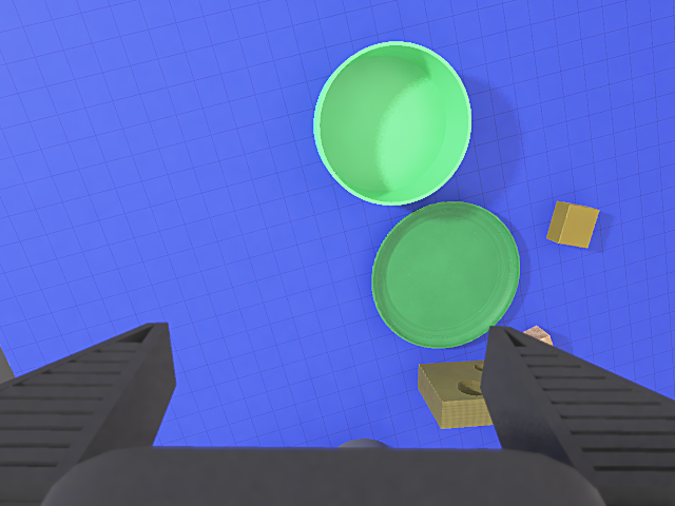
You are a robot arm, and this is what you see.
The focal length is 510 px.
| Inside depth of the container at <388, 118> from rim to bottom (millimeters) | 46 mm |
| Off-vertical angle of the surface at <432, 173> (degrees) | 5 degrees |
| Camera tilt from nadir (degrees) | 17 degrees |
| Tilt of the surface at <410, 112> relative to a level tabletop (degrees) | 0 degrees |
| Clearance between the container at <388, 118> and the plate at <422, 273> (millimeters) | 20 mm |
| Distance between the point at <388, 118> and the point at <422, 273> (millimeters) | 151 mm |
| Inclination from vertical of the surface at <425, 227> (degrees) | 88 degrees |
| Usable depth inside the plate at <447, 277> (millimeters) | 11 mm |
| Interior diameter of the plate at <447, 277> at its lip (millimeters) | 145 mm |
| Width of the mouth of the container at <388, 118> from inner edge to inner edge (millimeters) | 122 mm |
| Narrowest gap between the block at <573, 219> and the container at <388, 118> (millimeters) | 129 mm |
